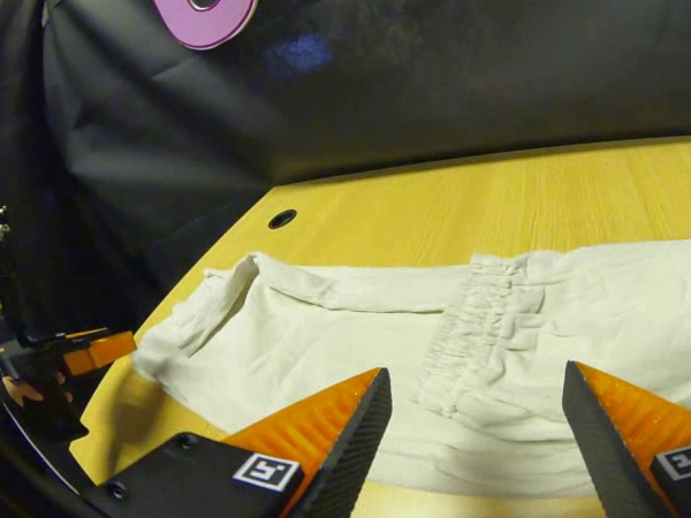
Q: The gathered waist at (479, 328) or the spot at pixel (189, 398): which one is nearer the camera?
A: the gathered waist at (479, 328)
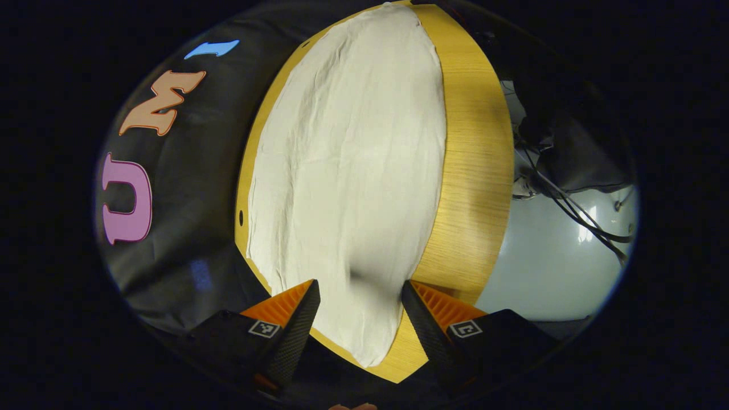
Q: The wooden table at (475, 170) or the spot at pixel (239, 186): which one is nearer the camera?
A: the wooden table at (475, 170)
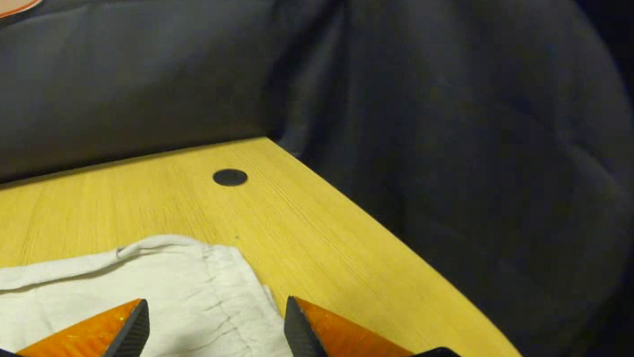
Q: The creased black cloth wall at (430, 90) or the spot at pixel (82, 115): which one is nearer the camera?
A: the spot at pixel (82, 115)
